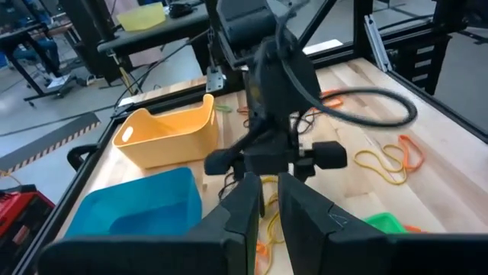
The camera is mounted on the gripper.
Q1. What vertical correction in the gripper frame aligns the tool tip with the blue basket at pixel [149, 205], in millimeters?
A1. 196 down

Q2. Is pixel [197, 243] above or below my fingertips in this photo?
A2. below

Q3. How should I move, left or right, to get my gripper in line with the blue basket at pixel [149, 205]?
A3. left

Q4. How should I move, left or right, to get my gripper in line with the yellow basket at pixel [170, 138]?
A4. left

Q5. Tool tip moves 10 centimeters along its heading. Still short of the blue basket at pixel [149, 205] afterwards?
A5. yes

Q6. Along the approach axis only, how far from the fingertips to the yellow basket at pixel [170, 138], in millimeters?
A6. 327

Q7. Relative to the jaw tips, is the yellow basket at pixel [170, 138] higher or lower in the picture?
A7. higher

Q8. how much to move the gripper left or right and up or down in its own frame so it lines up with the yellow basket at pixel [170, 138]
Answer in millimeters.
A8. 150 left and 96 down

